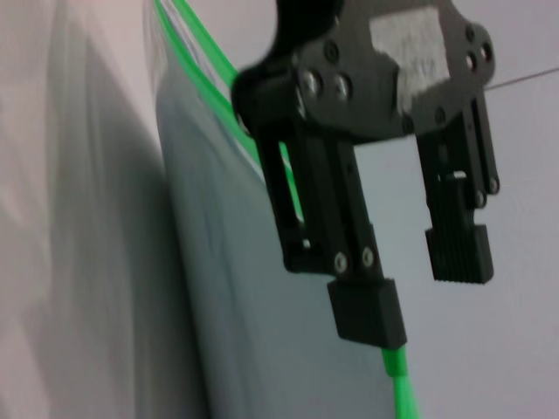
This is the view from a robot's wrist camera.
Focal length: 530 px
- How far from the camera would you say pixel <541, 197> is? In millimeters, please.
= 434
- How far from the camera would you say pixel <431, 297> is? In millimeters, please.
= 419
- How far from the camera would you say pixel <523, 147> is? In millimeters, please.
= 451
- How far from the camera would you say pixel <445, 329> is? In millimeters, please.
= 409
